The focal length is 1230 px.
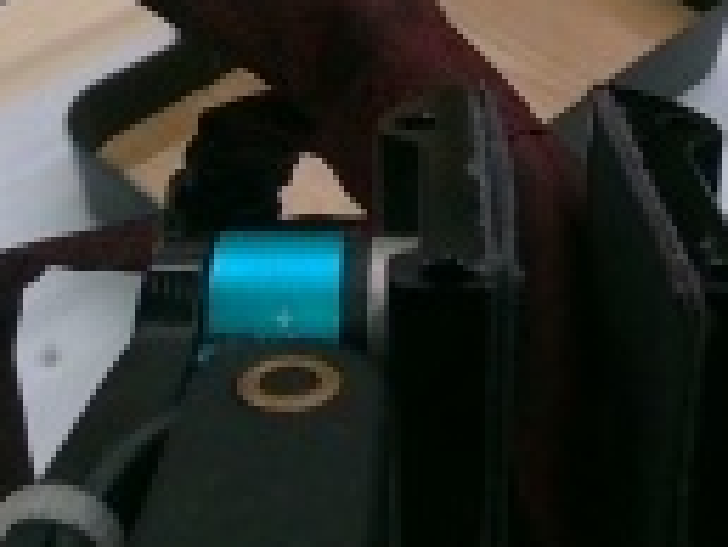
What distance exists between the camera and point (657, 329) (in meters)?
0.08

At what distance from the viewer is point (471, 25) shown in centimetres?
38.8

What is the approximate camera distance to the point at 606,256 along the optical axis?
0.10m

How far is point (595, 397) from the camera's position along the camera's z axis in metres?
0.10

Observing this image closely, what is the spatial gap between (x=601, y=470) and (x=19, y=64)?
13.97 inches

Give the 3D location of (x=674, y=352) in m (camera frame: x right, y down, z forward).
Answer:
(0.020, 0.005, 0.081)

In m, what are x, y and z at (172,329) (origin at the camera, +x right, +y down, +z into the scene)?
(-0.013, 0.004, 0.085)

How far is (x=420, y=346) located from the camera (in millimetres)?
80

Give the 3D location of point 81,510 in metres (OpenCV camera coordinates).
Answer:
(-0.015, 0.013, 0.069)

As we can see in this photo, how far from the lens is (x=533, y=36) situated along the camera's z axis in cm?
38.3

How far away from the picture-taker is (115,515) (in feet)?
0.23

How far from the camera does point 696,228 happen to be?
0.09 m

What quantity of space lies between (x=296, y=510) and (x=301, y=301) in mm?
25

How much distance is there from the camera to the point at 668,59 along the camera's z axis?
0.36 m
